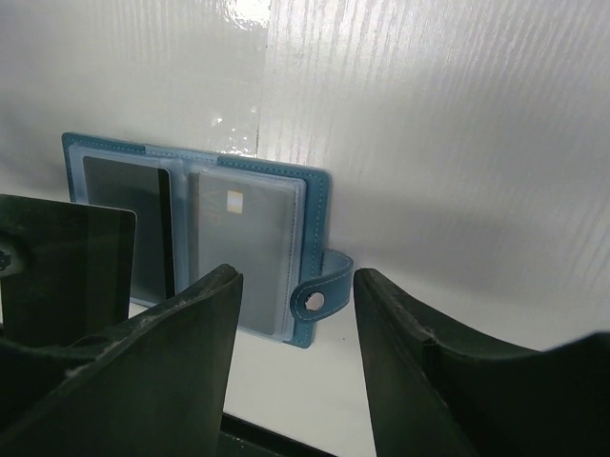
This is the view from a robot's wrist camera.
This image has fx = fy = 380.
Which vertical line of a 3x3 composition grid lies farther from the blue card holder at (170, 178): left or right? Answer: right
Sweeping your eyes left to right across the picture, which one do you see second, the thin dark credit card at (117, 185) or the grey credit card at (244, 218)? Answer: the grey credit card
If the gripper drifted off the grey credit card at (244, 218) and ended up over the thin dark credit card at (117, 185), which way did it drift, right or left? Answer: left
In photo terms, if a rope tied to the blue card holder at (170, 178) is pulled rightwards, does the blue card holder at (170, 178) move toward the centre or away from the centre? Answer: toward the centre
